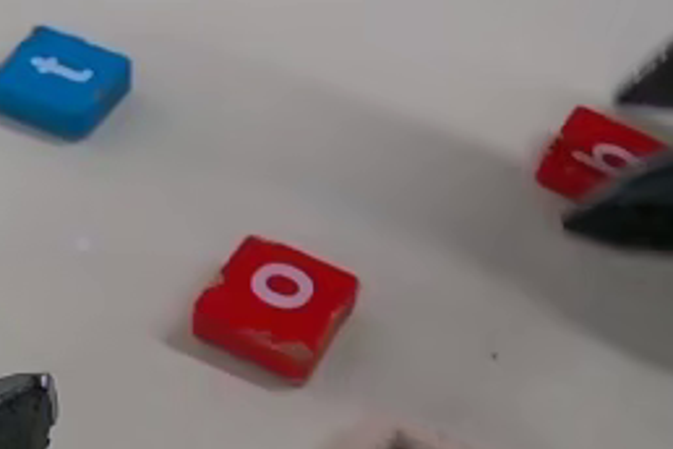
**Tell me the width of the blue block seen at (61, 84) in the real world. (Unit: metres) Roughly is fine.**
0.03 metres.

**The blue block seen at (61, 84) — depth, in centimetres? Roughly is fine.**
28 centimetres.

